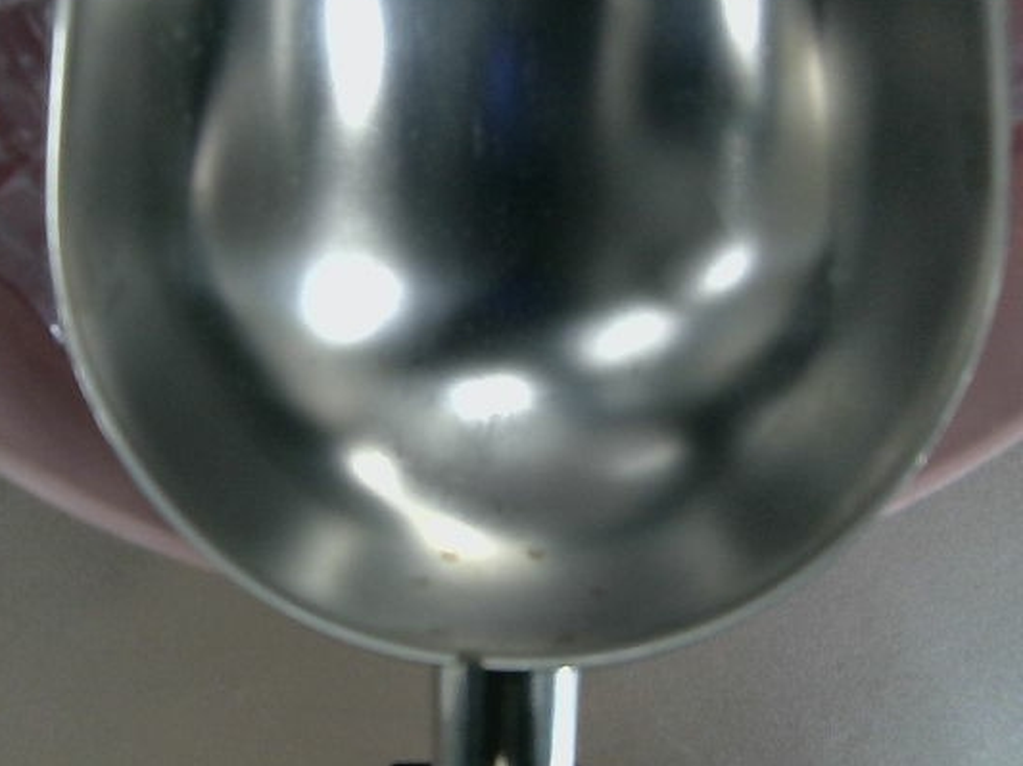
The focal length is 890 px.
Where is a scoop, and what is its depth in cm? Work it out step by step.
Location: (530, 239)
Opposite edges: (68, 339), (979, 339)
Span in the image = 979 - 68 = 911 px
Actual span ≈ 10.8 cm
Depth = focal length · actual span / span in the image = 890 · 10.8 / 911 = 10.6 cm
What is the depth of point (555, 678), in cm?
10.4
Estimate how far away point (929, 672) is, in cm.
28.2
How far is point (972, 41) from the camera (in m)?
0.102
